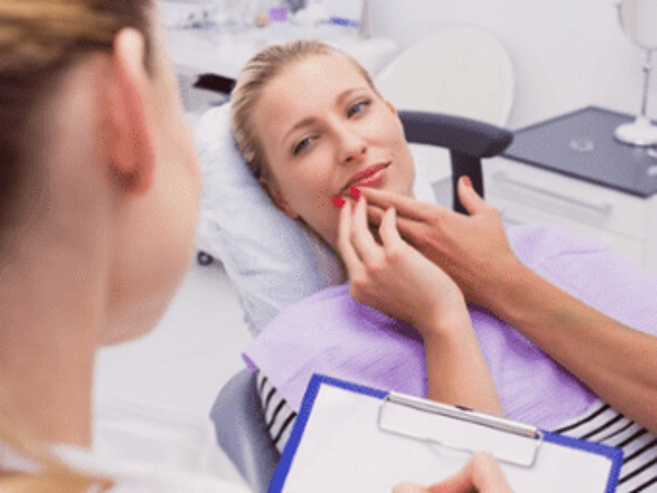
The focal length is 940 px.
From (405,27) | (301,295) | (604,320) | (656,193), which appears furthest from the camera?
(405,27)

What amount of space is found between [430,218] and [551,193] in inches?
43.2

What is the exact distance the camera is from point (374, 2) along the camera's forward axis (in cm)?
311

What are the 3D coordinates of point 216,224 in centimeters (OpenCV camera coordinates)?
(-17, -3, 141)

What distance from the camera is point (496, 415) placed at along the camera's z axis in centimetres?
100

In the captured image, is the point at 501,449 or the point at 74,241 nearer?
the point at 74,241

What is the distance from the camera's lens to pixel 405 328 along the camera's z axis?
1.20 metres

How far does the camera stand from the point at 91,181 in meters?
0.45

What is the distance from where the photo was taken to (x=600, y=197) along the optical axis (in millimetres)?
2143

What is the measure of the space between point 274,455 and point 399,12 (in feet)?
7.10

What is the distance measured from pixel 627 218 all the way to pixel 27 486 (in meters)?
1.90

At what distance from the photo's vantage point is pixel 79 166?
439mm

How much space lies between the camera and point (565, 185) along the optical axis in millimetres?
2191

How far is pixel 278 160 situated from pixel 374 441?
48 centimetres

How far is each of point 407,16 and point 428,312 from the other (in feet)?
6.91

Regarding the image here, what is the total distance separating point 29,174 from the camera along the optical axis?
0.42 metres

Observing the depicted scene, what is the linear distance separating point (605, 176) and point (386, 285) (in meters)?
1.19

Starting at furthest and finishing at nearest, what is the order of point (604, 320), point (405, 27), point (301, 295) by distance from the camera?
point (405, 27), point (301, 295), point (604, 320)

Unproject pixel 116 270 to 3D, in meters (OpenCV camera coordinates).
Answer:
(-0.11, 0.01, 0.49)

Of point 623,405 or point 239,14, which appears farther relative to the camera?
point 239,14

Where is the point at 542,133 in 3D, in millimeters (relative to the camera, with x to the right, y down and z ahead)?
(551, -291, 2421)

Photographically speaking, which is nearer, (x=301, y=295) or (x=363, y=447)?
(x=363, y=447)

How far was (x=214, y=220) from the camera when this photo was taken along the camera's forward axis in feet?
4.64
